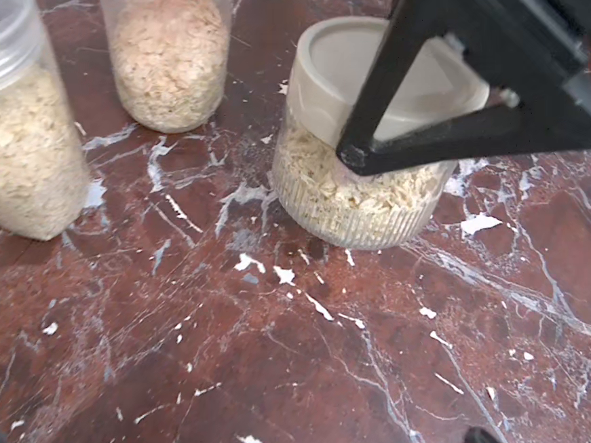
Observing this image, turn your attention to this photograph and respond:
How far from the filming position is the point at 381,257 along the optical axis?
0.928 ft

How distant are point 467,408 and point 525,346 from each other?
0.052 meters

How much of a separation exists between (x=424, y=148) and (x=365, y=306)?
0.124 meters

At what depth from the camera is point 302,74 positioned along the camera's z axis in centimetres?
18.4

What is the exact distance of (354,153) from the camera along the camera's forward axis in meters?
0.173

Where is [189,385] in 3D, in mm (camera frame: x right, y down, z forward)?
(-53, 75, 224)

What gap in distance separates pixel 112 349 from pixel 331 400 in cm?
11.2

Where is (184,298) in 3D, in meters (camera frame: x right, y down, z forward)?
(-0.062, 0.039, 0.245)

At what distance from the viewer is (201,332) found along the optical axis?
0.238 metres

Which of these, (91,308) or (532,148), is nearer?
(532,148)

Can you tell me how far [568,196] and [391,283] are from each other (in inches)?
5.98

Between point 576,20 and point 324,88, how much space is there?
80mm

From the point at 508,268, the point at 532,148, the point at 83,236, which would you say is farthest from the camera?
the point at 508,268

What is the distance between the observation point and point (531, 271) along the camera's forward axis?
0.299 meters

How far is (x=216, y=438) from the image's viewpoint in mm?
216

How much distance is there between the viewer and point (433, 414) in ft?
0.800

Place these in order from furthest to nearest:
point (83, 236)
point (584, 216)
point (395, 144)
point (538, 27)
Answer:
point (584, 216), point (83, 236), point (395, 144), point (538, 27)

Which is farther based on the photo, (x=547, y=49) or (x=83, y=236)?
(x=83, y=236)

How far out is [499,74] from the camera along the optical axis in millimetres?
126

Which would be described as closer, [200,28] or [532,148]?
[532,148]

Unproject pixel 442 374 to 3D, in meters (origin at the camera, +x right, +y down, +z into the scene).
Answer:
(0.074, 0.074, 0.255)

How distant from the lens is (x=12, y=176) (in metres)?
0.198

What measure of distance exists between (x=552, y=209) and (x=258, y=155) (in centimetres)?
19.8
